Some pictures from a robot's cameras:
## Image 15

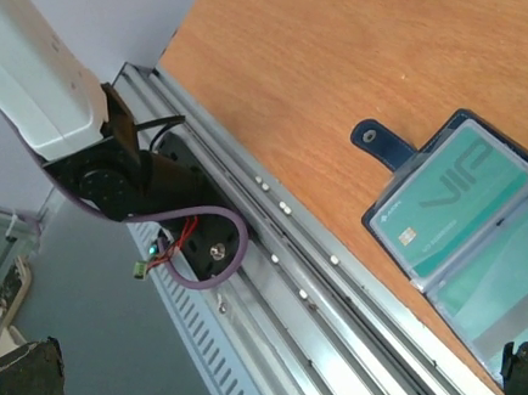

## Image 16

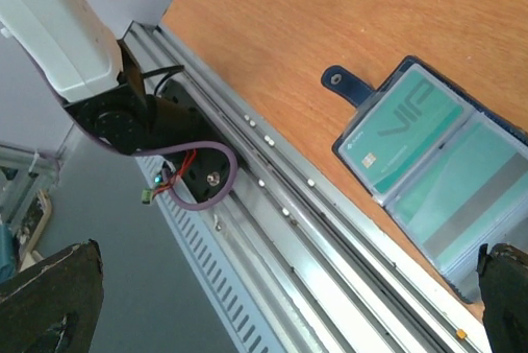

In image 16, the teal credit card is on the right.
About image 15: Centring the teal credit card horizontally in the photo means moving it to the left.
